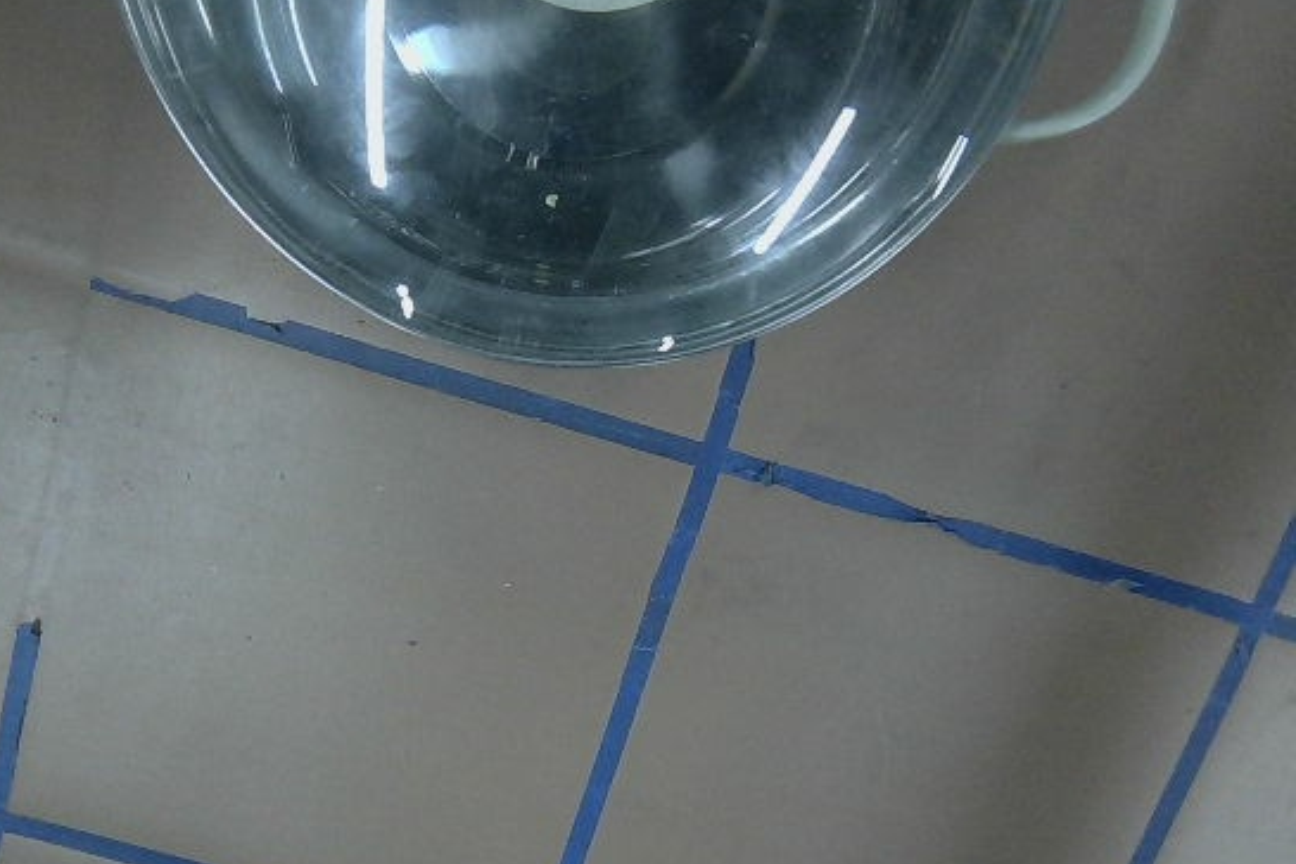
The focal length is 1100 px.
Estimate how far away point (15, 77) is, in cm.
40.7
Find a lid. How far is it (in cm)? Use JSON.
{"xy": [566, 148], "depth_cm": 38.1}
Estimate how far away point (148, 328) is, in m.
0.428
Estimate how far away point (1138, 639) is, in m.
0.457
